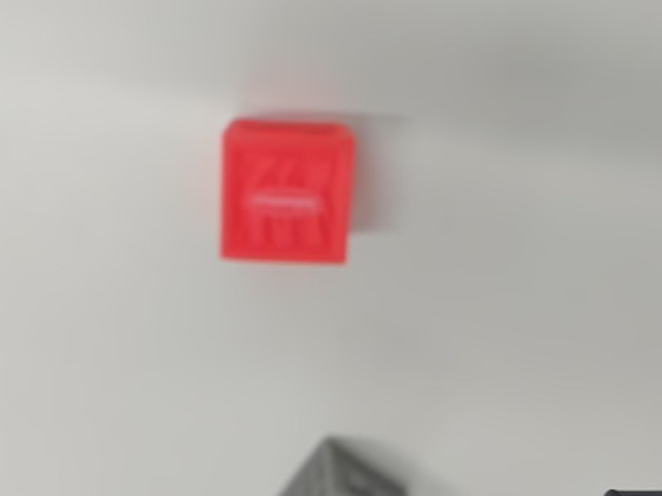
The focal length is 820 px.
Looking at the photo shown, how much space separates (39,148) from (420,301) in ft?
0.649

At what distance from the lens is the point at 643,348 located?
423 millimetres

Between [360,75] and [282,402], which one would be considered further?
[282,402]

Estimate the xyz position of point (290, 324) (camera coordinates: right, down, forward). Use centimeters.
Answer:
(-2.0, 3.8, 41.2)

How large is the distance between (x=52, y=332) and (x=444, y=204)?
205 mm

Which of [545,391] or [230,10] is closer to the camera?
[230,10]

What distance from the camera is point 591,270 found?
0.412 m

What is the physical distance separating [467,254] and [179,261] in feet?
0.463

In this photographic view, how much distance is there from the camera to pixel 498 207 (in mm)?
402

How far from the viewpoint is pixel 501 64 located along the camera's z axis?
387 mm

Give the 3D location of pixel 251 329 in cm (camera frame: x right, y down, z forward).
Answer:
(-4.0, 4.1, 41.2)

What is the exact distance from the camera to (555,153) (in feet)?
1.304

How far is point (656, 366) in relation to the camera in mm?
426

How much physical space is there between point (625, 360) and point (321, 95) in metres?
0.203

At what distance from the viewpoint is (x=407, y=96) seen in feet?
1.273

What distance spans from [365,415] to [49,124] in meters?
0.212

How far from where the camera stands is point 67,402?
1.367 ft

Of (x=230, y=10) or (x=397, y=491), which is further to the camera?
(x=397, y=491)

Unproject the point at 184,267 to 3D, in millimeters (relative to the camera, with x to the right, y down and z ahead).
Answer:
(-72, 10, 402)

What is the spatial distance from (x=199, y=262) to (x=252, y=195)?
0.248 ft

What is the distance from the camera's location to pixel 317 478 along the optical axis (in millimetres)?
404
